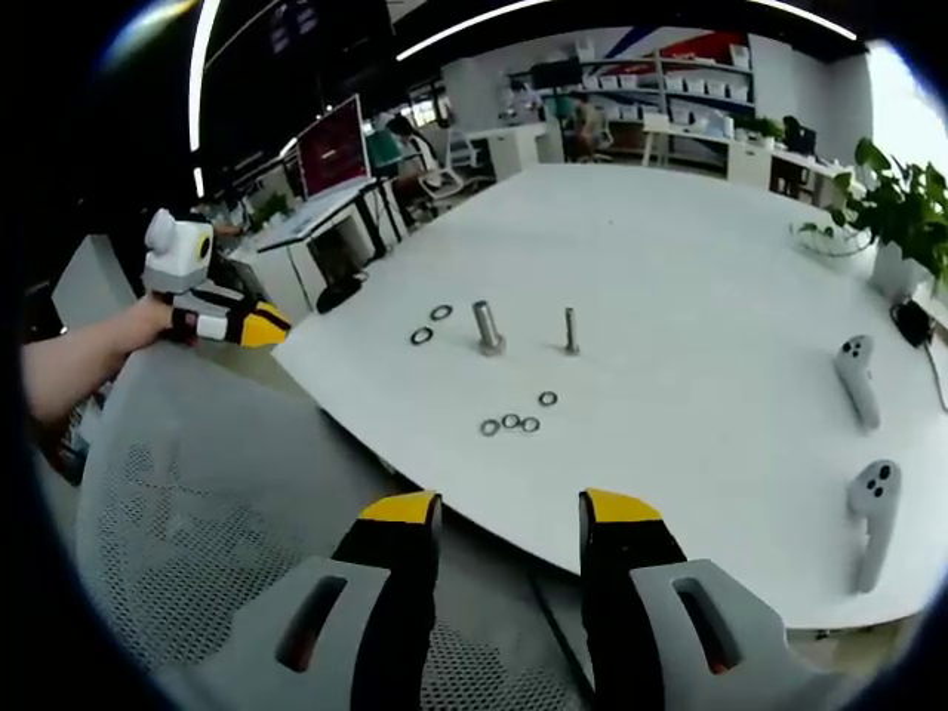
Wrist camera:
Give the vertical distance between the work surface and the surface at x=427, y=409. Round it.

0 cm

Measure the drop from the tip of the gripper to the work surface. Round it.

13 cm

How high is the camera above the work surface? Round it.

26 cm

